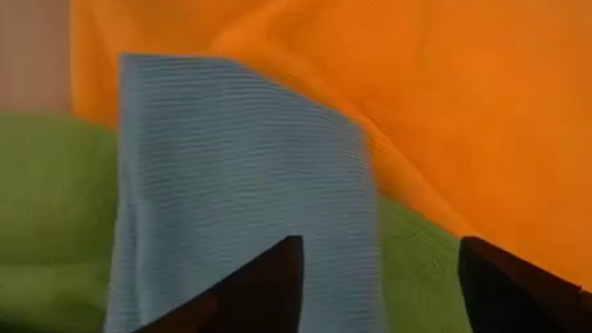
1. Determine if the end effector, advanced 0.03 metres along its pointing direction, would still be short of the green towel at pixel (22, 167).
yes
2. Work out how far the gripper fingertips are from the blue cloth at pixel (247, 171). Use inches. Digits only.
2.4
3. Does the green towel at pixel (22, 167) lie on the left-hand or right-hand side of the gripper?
left
